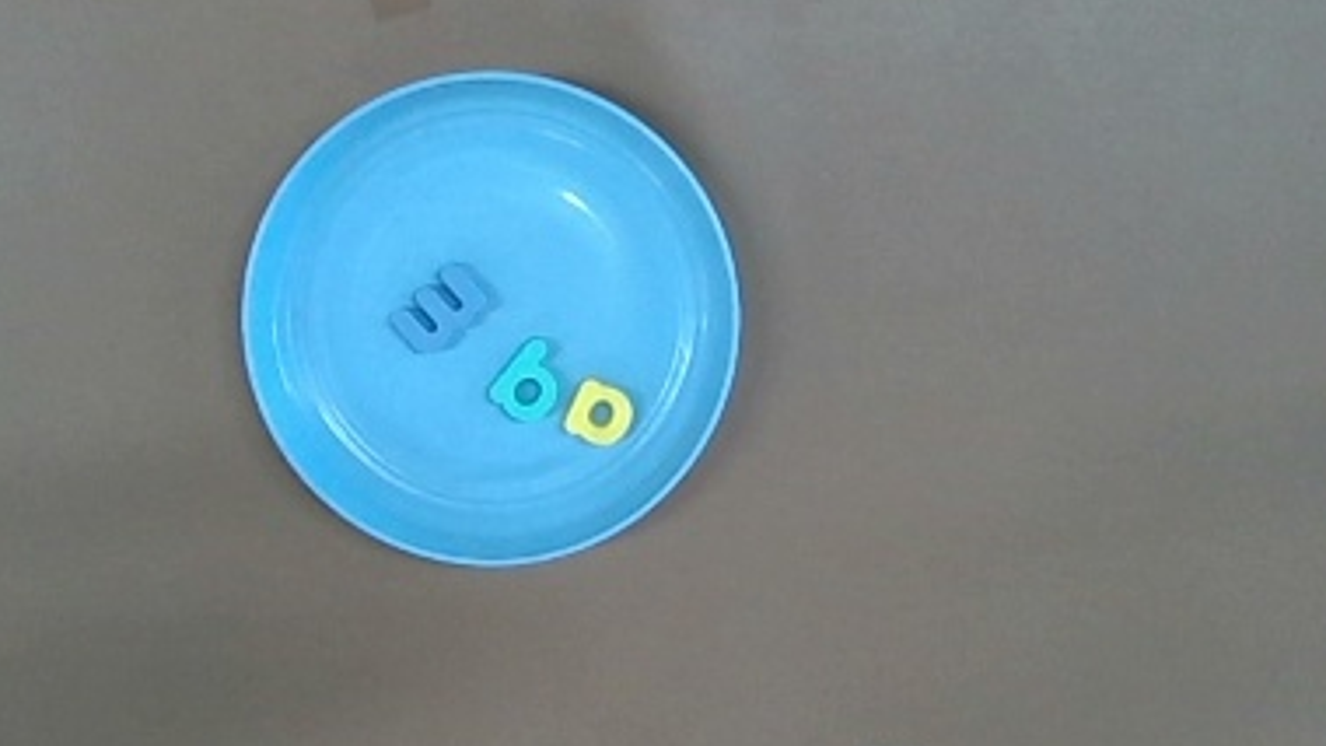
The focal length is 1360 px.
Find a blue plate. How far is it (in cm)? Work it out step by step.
Pixel: (488, 281)
Opposite edges: (317, 144), (666, 493)
Span in the image = √((666 − 317)² + (493 − 144)²) = 494 px
Physical span ≈ 19.8 cm
Distance = focal length × physical span / span in the image = 1360 × 19.8 / 494 = 54.5 cm
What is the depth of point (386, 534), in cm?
55.2
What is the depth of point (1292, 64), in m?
0.553
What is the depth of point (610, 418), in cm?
56.0
